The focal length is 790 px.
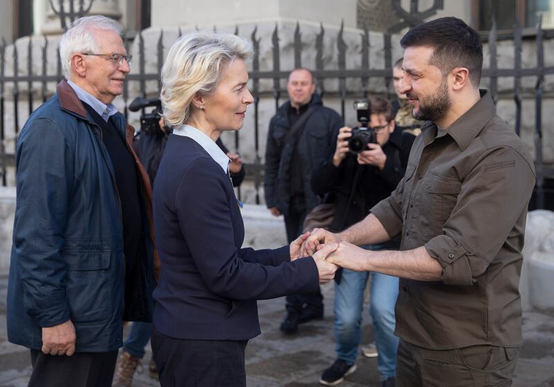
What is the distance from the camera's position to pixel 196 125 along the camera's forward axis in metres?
2.60

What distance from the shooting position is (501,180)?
237 centimetres

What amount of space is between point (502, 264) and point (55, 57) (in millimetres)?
7374

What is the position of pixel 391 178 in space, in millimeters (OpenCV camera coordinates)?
(623, -79, 4285)

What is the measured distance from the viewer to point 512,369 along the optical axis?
2555 mm

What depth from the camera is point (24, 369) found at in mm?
4703

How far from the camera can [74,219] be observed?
119 inches

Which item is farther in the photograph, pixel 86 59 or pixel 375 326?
pixel 375 326

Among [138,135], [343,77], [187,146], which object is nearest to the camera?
[187,146]

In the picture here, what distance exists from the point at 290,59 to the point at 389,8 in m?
2.50

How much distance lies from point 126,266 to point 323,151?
105 inches

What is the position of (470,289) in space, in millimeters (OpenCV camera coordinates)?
(609, 301, 2482)

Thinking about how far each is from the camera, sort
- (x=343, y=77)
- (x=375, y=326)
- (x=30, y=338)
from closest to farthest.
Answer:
(x=30, y=338) → (x=375, y=326) → (x=343, y=77)

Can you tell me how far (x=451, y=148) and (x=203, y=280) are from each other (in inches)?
35.7

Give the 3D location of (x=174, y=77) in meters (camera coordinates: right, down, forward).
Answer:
(-0.33, -0.37, 2.53)

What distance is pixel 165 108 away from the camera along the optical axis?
2596 millimetres

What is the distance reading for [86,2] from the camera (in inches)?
384

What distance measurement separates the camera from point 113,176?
124 inches

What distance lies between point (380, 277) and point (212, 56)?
6.84ft

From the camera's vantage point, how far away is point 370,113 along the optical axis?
14.4ft

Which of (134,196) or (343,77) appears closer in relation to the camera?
(134,196)

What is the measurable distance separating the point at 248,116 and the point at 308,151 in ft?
5.83

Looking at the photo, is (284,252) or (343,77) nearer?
(284,252)
